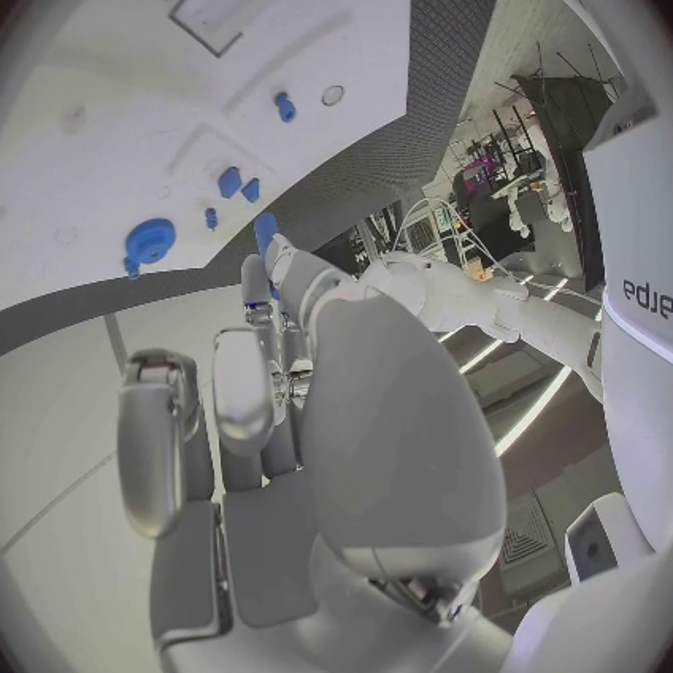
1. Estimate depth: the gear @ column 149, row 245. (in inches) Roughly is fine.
Approximately 7 inches
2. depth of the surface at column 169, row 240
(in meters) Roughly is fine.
Approximately 0.20 meters
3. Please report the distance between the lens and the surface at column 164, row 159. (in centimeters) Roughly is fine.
Approximately 12 centimeters
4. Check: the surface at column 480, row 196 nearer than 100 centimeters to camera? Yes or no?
No
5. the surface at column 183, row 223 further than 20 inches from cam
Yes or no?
No
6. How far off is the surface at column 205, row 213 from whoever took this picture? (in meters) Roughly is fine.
Approximately 0.21 meters
